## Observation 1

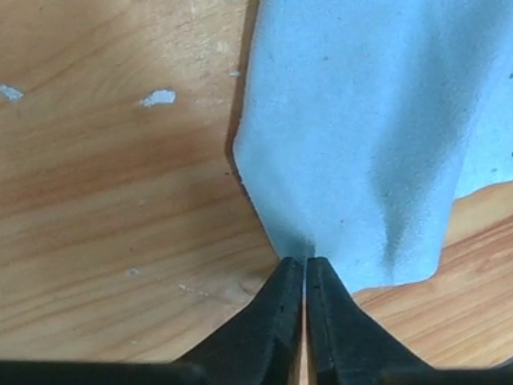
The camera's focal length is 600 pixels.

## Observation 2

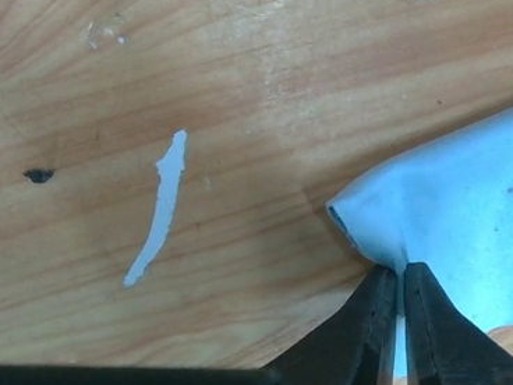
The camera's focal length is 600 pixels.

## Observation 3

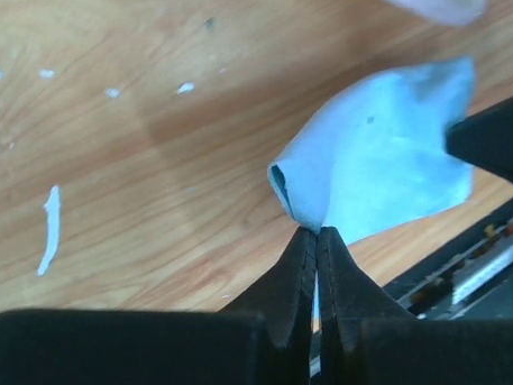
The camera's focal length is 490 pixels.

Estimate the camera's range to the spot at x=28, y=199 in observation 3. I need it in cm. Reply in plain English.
Around 18.2 cm.
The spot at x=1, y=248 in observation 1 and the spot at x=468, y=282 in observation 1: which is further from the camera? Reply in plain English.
The spot at x=468, y=282 in observation 1 is further away.
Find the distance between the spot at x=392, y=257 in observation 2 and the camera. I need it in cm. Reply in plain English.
That's 14.5 cm.
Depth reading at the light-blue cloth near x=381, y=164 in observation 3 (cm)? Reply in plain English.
It's about 20.2 cm away.
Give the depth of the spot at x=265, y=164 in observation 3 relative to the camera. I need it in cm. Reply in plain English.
I'd estimate 21.1 cm.
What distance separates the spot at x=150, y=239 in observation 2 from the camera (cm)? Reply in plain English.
The camera is 13.0 cm from the spot at x=150, y=239 in observation 2.
